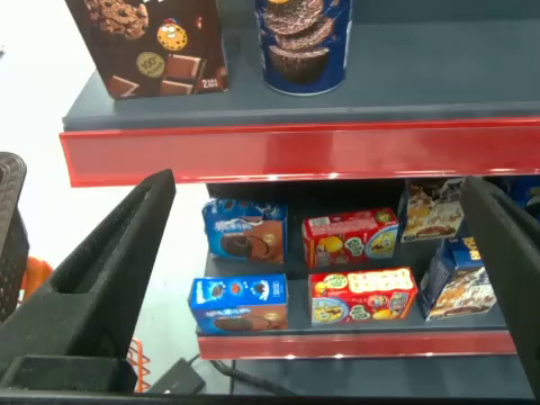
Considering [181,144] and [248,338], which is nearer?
[181,144]

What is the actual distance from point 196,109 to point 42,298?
0.192 m

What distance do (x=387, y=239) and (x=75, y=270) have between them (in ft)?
1.701

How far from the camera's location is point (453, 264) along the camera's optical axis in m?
0.435

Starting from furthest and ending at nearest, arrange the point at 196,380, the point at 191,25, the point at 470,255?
the point at 196,380
the point at 470,255
the point at 191,25

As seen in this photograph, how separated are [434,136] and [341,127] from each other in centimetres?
6.2

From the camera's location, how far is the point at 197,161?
0.251 meters

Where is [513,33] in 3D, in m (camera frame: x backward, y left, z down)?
(-0.304, -0.209, -0.145)

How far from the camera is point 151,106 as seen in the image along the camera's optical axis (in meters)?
0.257

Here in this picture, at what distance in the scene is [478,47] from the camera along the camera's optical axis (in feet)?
0.944

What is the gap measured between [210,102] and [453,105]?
0.537ft

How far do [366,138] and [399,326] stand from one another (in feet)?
1.198

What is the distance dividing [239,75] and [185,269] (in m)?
0.938

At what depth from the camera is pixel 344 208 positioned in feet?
1.873

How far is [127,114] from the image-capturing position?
25.3 cm

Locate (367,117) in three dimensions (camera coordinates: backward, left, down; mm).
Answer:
(-241, -65, -56)

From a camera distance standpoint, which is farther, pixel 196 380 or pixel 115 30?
pixel 196 380

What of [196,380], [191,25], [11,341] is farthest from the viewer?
[196,380]

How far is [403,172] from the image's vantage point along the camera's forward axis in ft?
0.821

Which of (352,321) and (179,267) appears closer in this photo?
(352,321)

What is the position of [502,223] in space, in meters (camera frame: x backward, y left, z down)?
(-0.101, -0.066, 0.006)

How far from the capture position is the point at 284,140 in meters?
0.242

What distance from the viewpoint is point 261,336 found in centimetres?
52.0
